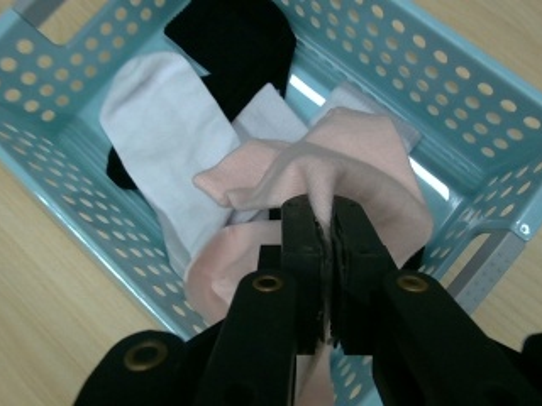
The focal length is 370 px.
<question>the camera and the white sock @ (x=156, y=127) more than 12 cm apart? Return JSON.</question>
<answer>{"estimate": true}</answer>
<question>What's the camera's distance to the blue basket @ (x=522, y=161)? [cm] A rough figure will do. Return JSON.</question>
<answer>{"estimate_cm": 21}</answer>
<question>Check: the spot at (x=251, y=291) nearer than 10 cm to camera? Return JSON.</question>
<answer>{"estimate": true}</answer>
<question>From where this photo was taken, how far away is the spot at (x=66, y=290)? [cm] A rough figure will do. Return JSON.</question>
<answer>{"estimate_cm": 27}</answer>
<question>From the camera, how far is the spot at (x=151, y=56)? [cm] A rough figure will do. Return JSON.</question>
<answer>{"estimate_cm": 28}</answer>
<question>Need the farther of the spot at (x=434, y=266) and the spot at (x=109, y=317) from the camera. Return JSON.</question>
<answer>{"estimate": "spot at (x=109, y=317)"}</answer>
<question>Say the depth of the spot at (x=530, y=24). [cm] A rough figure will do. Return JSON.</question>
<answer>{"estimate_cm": 27}</answer>
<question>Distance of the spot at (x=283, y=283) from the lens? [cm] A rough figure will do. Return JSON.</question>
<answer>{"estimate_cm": 7}</answer>
